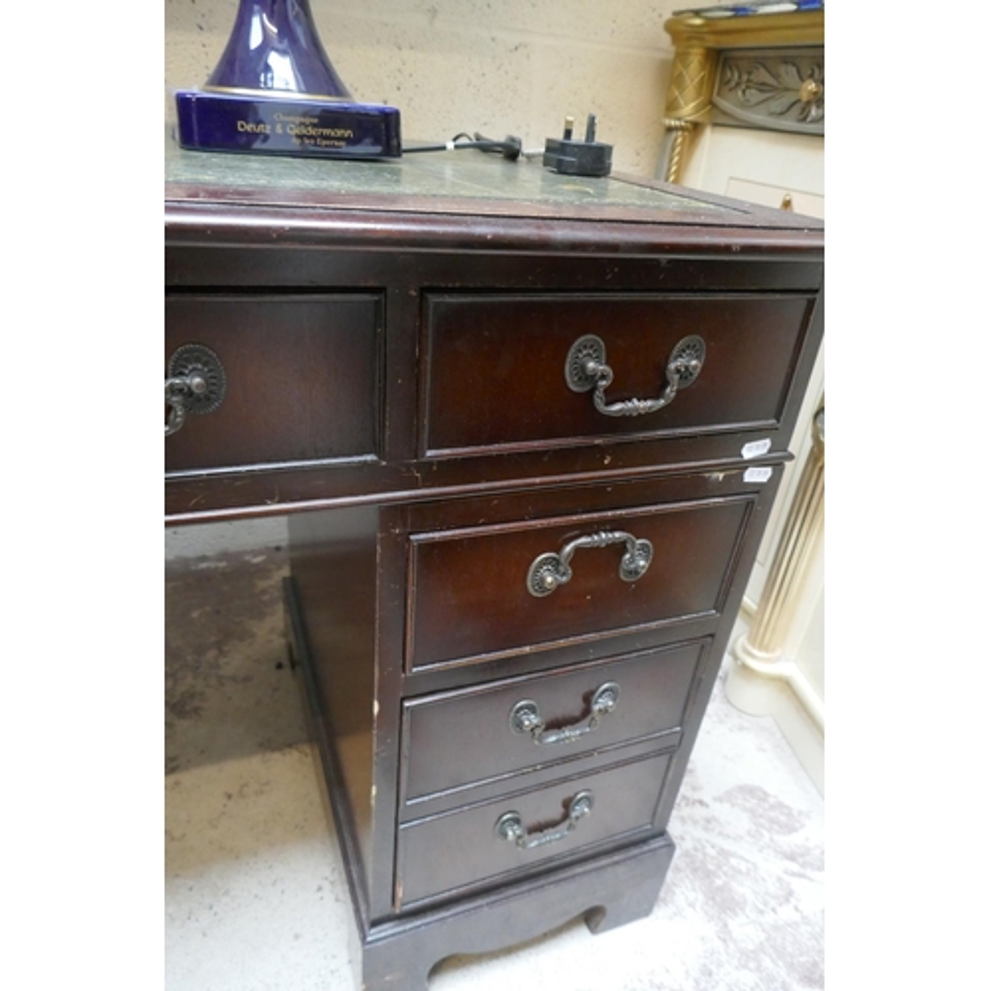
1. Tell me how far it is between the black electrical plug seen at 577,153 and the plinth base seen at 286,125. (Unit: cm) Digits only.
23.4
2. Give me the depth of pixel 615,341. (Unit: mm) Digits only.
593
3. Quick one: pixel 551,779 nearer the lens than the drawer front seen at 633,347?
No.
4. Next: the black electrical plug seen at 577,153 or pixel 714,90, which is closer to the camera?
black electrical plug seen at 577,153
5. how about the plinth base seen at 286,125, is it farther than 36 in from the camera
No.
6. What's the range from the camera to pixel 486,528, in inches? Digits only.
24.5
